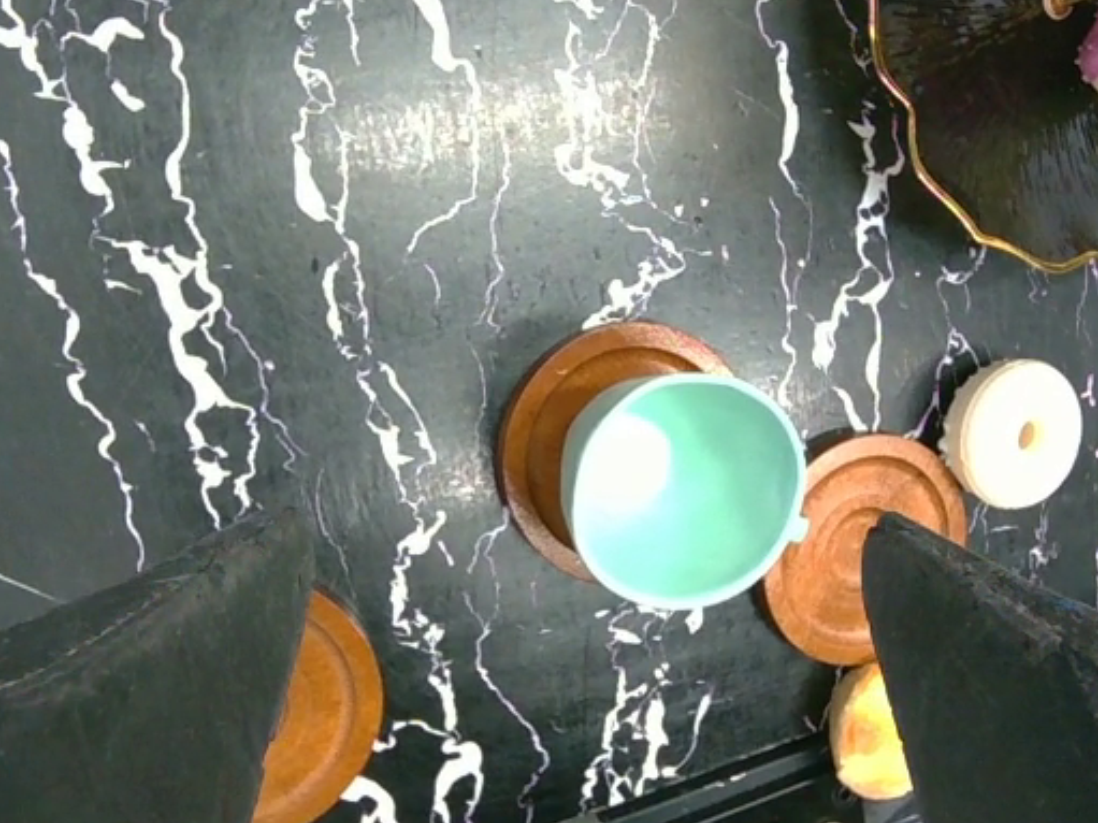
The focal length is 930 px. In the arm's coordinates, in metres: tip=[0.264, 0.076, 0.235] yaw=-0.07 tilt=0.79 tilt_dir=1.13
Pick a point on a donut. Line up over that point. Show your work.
Donut: pixel (1017, 432)
Going straight down, the gripper lands at: (390, 376)
Gap right in the image ≈ 0.276 m
Gap up in the image ≈ -0.034 m
Image right, in the arm's axes = (cos(yaw), sin(yaw)) = (cos(-0.07), sin(-0.07)) = (0.998, -0.070)
Image up, in the arm's axes = (-sin(yaw), cos(yaw)) = (0.070, 0.998)
Move = gap right * image right + gap up * image up = 0.276 * (0.998, -0.070) + (-0.034) * (0.070, 0.998) = (0.273, -0.053) m
Goal = tip + move = (0.264, 0.076) + (0.273, -0.053) = (0.537, 0.023) m
Length of the move = sqrt(0.273^2 + (-0.053)^2) = 0.278 m
Already lined up (within 0.02 m)? 0.278 >= 0.02, so no
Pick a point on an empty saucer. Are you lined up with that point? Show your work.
Empty saucer: pixel (824, 572)
Going straight down, the gripper lands at: (390, 376)
Gap right in the image ≈ 0.191 m
Gap up in the image ≈ -0.097 m
Image right, in the arm's axes = (cos(yaw), sin(yaw)) = (cos(-0.07), sin(-0.07)) = (0.998, -0.070)
Image up, in the arm's axes = (-sin(yaw), cos(yaw)) = (0.070, 0.998)
Move = gap right * image right + gap up * image up = 0.191 * (0.998, -0.070) + (-0.097) * (0.070, 0.998) = (0.184, -0.110) m
Goal = tip + move = (0.264, 0.076) + (0.184, -0.110) = (0.448, -0.034) m
Length of the move = sqrt(0.184^2 + (-0.110)^2) = 0.214 m
Lined up (within 0.02 m)? 0.214 >= 0.02, so no
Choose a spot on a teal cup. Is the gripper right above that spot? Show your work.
Teal cup: pixel (684, 488)
Going straight down, the gripper lands at: (390, 376)
Gap right in the image ≈ 0.115 m
Gap up in the image ≈ -0.049 m
Image right, in the arm's axes = (cos(yaw), sin(yaw)) = (cos(-0.07), sin(-0.07)) = (0.998, -0.070)
Image up, in the arm's axes = (-sin(yaw), cos(yaw)) = (0.070, 0.998)
Move = gap right * image right + gap up * image up = 0.115 * (0.998, -0.070) + (-0.049) * (0.070, 0.998) = (0.111, -0.057) m
Goal = tip + move = (0.264, 0.076) + (0.111, -0.057) = (0.375, 0.019) m
Length of the move = sqrt(0.111^2 + (-0.057)^2) = 0.125 m
Lined up (within 0.02 m)? 0.125 >= 0.02, so no
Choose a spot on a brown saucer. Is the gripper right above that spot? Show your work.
Brown saucer: pixel (546, 426)
Going straight down, the gripper lands at: (390, 376)
Gap right in the image ≈ 0.057 m
Gap up in the image ≈ -0.020 m
Image right, in the arm's axes = (cos(yaw), sin(yaw)) = (cos(-0.07), sin(-0.07)) = (0.998, -0.070)
Image up, in the arm's axes = (-sin(yaw), cos(yaw)) = (0.070, 0.998)
Move = gap right * image right + gap up * image up = 0.057 * (0.998, -0.070) + (-0.020) * (0.070, 0.998) = (0.055, -0.024) m
Goal = tip + move = (0.264, 0.076) + (0.055, -0.024) = (0.319, 0.052) m
Length of the move = sqrt(0.055^2 + (-0.024)^2) = 0.060 m
Lined up (within 0.02 m)? 0.060 >= 0.02, so no
